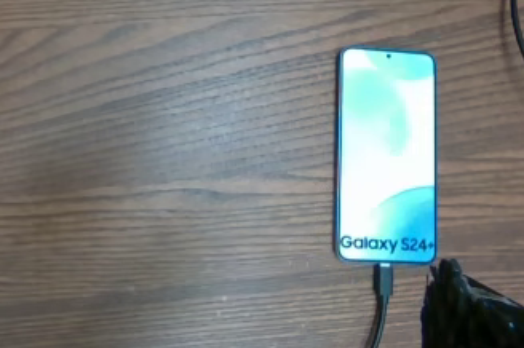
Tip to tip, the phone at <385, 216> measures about 15.7cm.
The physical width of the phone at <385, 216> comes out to 7.5cm.
